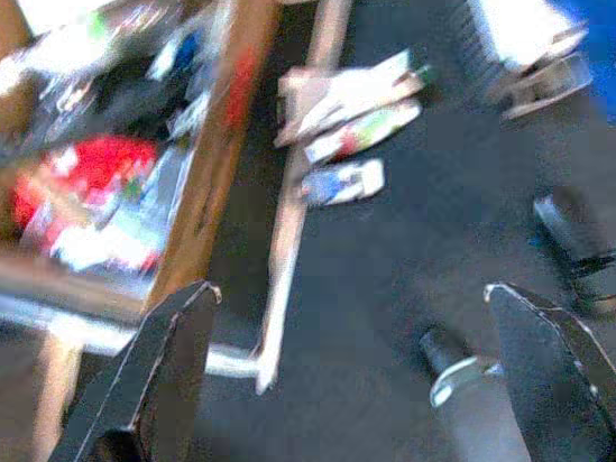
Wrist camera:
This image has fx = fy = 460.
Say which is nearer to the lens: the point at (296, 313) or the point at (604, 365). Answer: the point at (604, 365)
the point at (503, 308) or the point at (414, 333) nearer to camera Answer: the point at (503, 308)
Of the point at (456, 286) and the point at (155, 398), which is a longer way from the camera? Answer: the point at (456, 286)
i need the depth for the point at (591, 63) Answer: 61.3 cm
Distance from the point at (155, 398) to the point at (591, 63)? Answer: 72.9 cm
